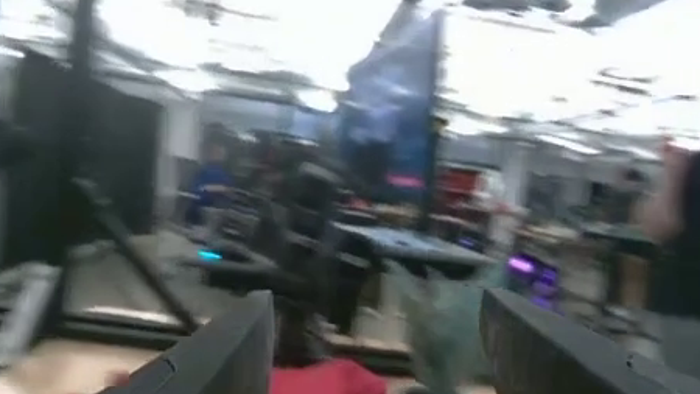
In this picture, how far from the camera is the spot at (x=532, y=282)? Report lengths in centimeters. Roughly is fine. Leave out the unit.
498

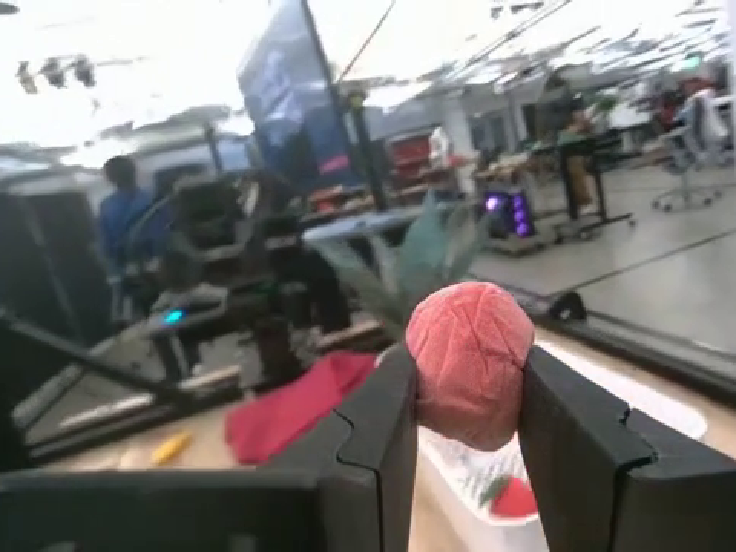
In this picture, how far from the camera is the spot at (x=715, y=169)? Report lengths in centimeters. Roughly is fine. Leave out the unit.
537

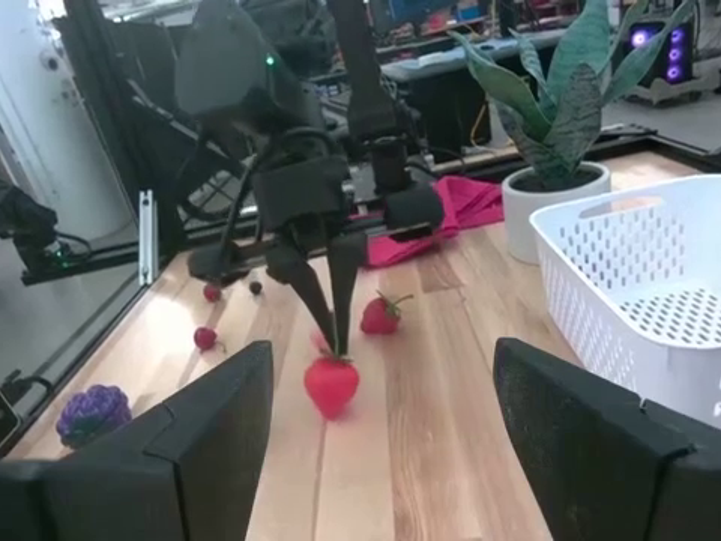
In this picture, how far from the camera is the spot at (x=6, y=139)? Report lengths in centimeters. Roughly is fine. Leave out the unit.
358

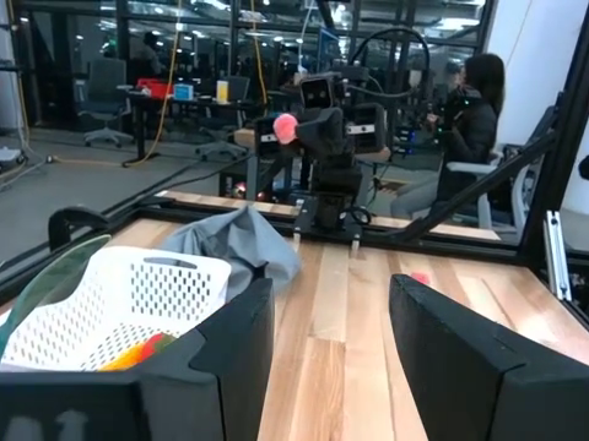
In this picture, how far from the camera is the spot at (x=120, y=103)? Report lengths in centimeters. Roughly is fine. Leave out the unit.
465

